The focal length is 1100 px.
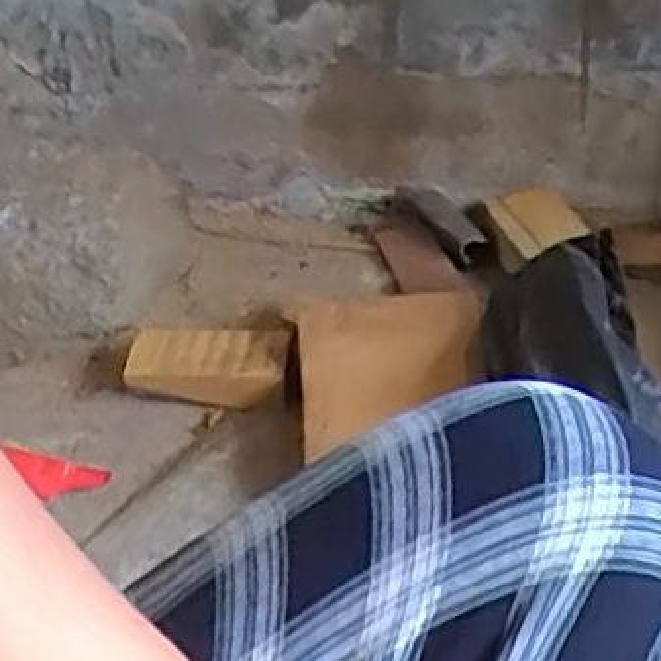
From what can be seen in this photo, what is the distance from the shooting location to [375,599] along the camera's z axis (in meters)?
0.337

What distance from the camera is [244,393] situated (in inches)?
38.41

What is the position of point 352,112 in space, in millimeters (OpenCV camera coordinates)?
(22, -228, 1142)

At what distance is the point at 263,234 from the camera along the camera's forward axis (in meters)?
1.217

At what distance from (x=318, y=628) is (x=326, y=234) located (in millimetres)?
887

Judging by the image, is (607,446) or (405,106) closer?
(607,446)

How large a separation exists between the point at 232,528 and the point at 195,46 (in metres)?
0.828

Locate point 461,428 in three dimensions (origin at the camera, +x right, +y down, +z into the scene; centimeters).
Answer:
(4.2, 3.1, 35.9)

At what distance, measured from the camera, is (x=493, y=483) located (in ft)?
1.126

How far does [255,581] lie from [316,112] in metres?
0.859

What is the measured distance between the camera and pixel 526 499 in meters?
0.338

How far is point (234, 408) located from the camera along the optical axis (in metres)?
0.976

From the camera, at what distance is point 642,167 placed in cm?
116.0

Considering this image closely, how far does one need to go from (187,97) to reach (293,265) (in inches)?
8.23

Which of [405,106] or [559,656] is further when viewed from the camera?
[405,106]

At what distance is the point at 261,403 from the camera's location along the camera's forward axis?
97.4 cm

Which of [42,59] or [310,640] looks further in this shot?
[42,59]

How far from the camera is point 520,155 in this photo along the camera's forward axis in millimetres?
1127

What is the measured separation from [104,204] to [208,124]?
0.197 metres

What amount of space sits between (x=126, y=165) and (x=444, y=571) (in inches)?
33.64

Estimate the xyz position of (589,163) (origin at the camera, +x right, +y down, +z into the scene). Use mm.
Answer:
(289, -185, 1216)
